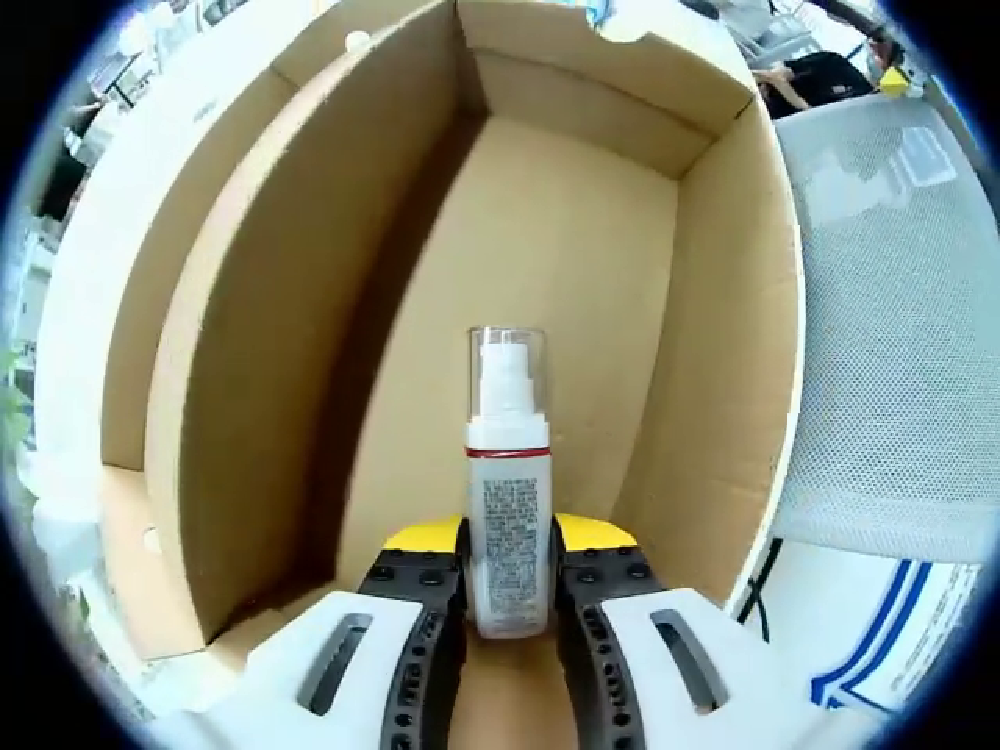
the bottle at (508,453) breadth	1 inch
